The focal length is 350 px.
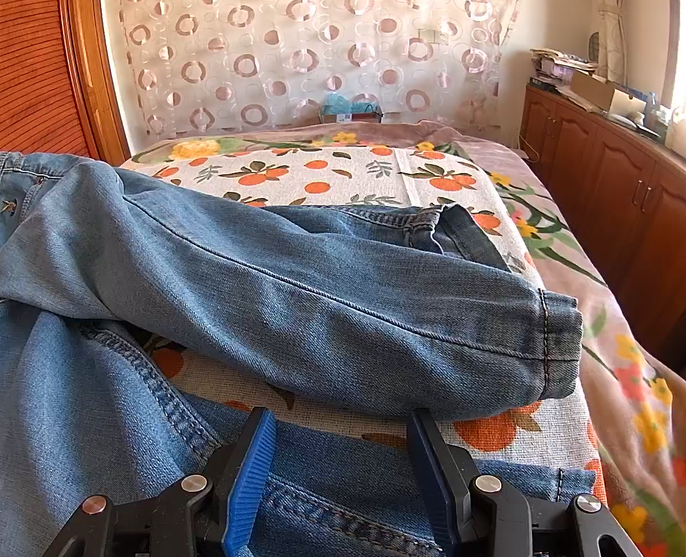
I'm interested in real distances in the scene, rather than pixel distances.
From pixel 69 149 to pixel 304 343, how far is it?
1300 mm

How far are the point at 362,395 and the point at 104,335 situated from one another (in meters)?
0.123

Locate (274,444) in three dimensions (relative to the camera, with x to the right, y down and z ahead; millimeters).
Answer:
(-24, 58, 112)

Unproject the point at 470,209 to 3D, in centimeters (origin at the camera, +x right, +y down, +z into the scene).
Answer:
(9.9, -5.6, 25.8)

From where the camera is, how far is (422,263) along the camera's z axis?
0.493 ft

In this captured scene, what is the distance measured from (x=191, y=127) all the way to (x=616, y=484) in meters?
2.322

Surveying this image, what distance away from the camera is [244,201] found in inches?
10.69

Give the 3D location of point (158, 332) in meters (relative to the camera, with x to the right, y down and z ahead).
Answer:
(-0.080, 0.021, 0.137)

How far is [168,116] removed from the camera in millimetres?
1797

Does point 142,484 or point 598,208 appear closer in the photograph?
point 142,484

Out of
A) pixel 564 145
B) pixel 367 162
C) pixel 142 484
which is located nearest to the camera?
pixel 142 484

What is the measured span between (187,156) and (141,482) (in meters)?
1.206

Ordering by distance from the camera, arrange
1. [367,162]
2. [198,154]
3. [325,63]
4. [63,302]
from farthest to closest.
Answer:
[325,63], [198,154], [367,162], [63,302]

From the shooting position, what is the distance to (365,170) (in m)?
0.311

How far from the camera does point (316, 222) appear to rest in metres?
0.205

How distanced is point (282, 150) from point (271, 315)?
266 millimetres

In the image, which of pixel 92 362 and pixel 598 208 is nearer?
pixel 92 362

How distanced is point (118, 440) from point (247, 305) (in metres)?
0.074

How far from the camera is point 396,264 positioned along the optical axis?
0.501 feet

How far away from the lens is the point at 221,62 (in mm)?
1622

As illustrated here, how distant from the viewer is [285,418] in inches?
4.98

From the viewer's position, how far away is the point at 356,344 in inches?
4.89

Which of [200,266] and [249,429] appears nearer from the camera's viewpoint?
[249,429]
